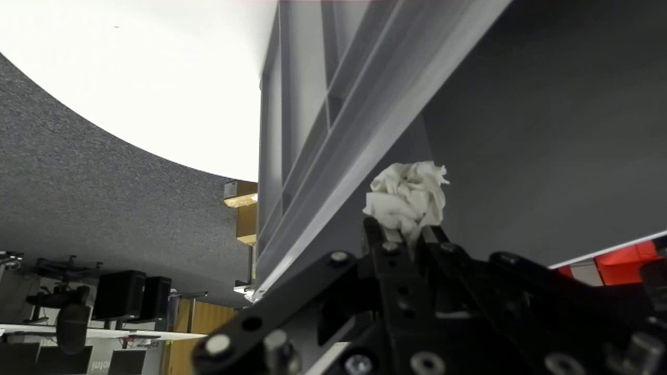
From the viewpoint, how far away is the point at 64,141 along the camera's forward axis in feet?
6.82

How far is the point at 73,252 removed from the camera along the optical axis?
3805 millimetres

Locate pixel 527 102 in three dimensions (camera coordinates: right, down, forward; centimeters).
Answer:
(30.8, -13.1, 55.2)

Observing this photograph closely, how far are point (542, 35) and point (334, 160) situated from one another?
481 mm

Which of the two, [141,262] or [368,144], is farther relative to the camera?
[141,262]

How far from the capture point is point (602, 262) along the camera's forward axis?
4528 mm

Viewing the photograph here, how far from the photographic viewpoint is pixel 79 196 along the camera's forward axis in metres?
2.68

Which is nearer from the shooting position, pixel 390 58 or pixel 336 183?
pixel 390 58

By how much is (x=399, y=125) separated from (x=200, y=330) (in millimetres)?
7095

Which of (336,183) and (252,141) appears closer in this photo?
(336,183)

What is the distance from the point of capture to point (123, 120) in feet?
2.63

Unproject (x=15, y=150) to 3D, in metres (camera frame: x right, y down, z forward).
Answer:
(-1.849, -0.215, 2.115)

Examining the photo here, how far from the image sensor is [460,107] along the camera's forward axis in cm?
70.1

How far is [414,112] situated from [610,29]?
1.474ft

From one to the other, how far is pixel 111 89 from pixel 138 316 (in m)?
4.75

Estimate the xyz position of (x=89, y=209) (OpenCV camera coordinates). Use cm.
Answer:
(-193.2, 18.4, 289.5)

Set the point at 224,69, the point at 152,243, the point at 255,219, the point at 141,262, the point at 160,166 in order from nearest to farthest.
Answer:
1. the point at 224,69
2. the point at 160,166
3. the point at 255,219
4. the point at 152,243
5. the point at 141,262

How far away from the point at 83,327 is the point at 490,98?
182.56 inches

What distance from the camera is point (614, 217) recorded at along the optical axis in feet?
1.38

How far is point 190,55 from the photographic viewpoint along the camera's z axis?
0.66m

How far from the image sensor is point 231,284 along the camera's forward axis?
5.69 meters

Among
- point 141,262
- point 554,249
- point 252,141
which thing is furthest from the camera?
point 141,262

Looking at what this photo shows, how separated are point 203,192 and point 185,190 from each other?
0.13 metres
